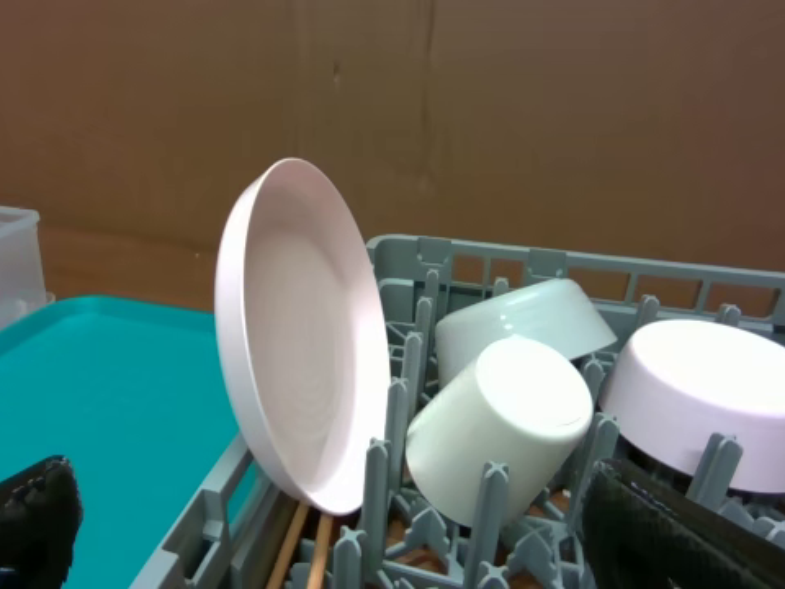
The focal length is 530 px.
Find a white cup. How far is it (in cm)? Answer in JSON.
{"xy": [509, 414], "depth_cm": 22.9}
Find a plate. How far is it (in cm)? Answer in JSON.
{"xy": [303, 341], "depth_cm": 30.2}
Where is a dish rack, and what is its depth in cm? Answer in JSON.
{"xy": [215, 550], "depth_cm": 20.5}
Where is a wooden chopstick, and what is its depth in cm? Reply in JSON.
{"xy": [291, 539], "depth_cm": 26.8}
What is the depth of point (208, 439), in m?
0.38
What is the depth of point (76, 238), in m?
0.78
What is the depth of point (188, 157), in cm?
69.4
